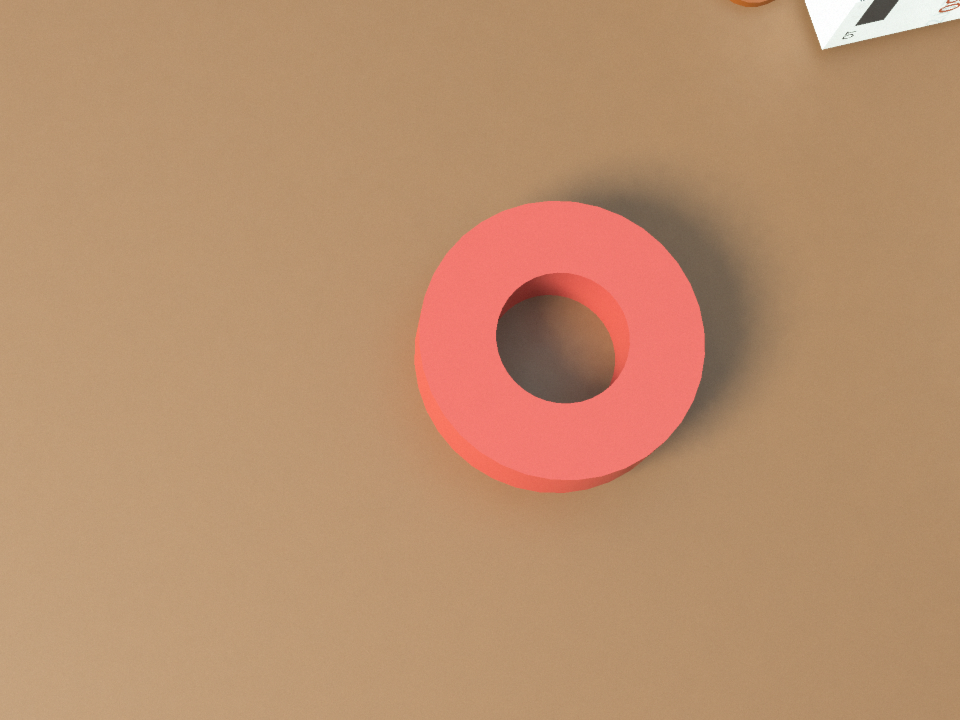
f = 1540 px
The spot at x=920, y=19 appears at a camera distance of 40.4 cm.
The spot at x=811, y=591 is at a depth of 37.4 cm.
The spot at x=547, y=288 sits 37.9 cm from the camera.
